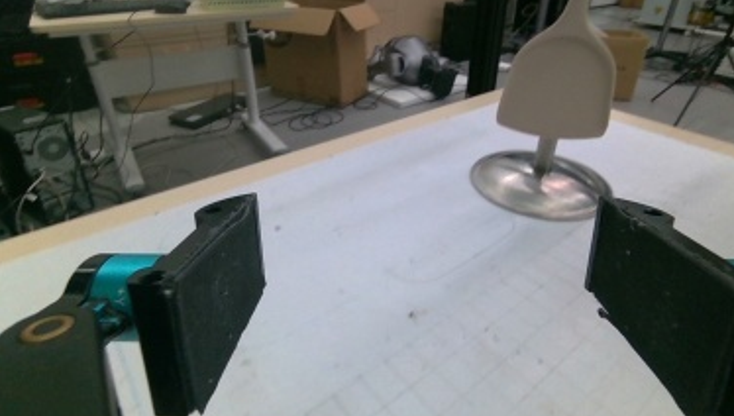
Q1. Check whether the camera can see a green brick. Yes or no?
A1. No.

